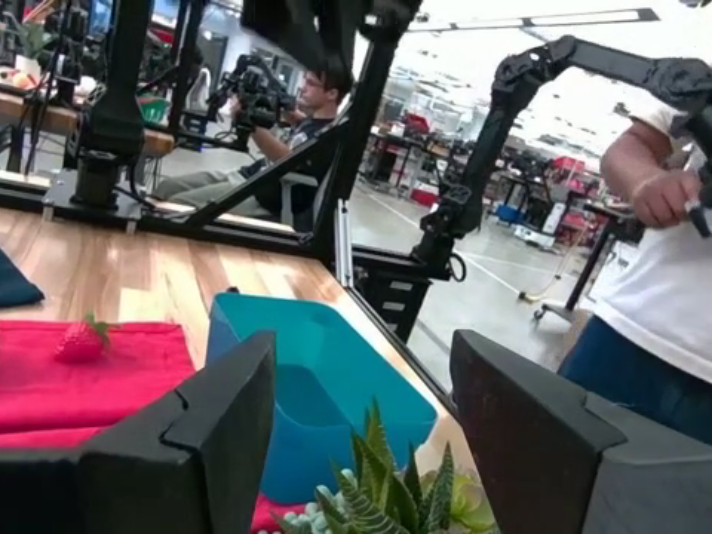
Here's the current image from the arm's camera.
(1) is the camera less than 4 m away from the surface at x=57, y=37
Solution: yes
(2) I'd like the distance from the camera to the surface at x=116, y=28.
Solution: The surface at x=116, y=28 sits about 0.59 m away.
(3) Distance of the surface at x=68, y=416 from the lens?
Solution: I'd estimate 0.31 m.
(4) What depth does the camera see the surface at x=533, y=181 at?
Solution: Somewhere near 4.46 m.
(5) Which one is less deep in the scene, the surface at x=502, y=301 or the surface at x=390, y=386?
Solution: That's the surface at x=390, y=386.
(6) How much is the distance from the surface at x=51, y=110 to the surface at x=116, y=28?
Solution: That's roughly 1.28 m.
